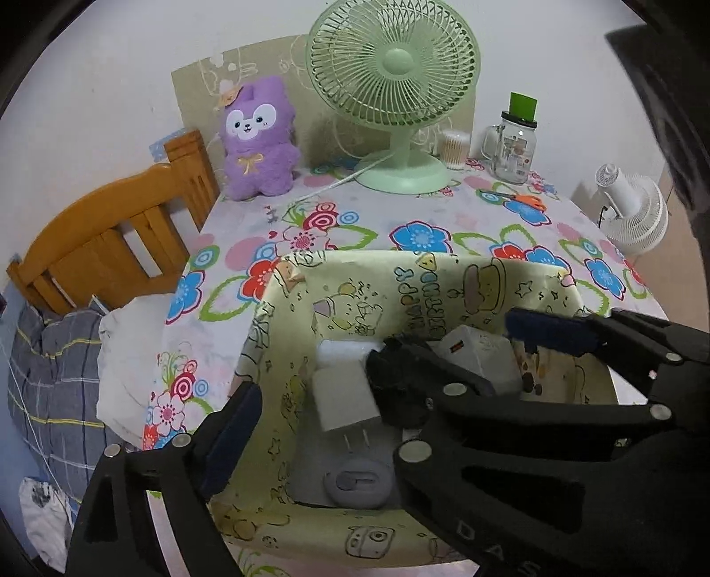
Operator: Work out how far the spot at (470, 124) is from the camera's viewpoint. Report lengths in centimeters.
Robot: 45.7
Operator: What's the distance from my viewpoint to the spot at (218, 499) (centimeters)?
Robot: 7.7
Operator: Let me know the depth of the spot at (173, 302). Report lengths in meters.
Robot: 0.279
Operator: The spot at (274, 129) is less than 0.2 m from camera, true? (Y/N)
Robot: N
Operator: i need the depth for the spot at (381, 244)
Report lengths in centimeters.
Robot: 31.7
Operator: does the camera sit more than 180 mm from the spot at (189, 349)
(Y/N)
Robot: Y
